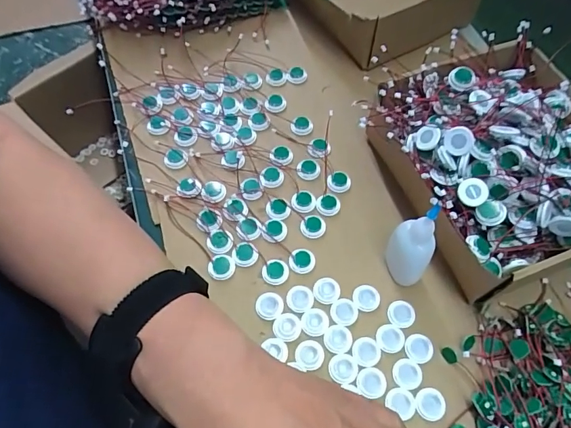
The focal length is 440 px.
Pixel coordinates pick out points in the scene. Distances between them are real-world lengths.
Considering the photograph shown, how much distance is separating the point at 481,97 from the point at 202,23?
0.331 m

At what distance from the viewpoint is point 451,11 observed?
1.643 ft

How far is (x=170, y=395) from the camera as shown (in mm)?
248

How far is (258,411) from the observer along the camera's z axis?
248mm

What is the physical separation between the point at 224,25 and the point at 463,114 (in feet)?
1.014

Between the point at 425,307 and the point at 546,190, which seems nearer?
the point at 546,190

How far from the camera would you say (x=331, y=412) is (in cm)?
26.1

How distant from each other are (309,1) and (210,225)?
0.300 meters

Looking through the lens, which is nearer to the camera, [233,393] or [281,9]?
[233,393]

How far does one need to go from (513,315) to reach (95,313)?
0.324 meters

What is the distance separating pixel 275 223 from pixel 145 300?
0.161 m

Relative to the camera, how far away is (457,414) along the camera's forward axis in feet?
1.080

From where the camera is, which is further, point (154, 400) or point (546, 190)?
point (546, 190)

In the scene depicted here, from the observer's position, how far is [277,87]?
1.623ft

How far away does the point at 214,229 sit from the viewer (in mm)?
397

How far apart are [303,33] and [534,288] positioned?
1.296 feet

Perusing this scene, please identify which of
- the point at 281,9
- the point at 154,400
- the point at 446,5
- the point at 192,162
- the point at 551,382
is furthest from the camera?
the point at 281,9

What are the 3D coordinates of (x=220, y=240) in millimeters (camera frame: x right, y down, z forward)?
(-58, 23, 393)

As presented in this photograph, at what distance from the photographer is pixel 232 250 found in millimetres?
389

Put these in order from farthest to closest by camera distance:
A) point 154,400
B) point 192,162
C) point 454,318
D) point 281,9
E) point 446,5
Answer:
1. point 281,9
2. point 446,5
3. point 192,162
4. point 454,318
5. point 154,400

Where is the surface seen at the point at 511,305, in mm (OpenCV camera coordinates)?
(195, 78, 368)

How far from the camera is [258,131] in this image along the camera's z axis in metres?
0.461

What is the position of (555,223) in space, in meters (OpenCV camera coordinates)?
(0.208, 0.008, 0.329)
